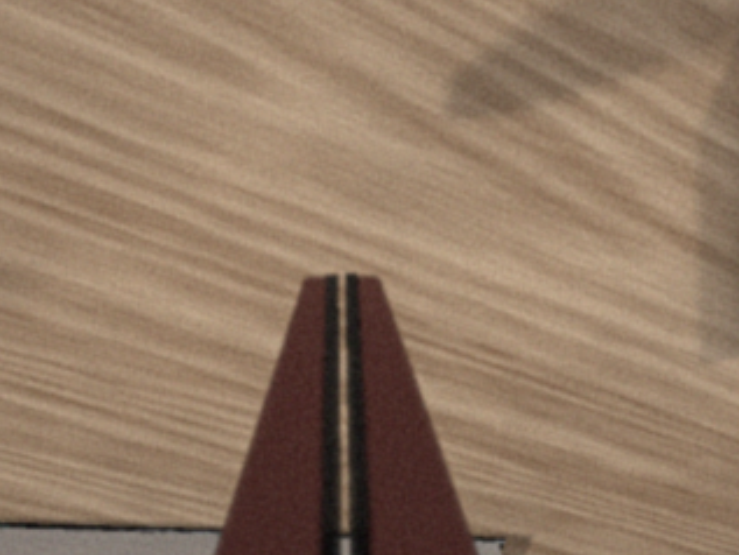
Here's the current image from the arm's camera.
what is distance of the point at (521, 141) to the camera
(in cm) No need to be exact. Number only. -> 12
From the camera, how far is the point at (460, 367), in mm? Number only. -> 162
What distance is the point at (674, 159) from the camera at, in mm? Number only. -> 125
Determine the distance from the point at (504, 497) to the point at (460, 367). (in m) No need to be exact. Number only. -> 0.06
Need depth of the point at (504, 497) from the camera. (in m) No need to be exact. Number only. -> 0.20
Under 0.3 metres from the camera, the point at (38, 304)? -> Yes.
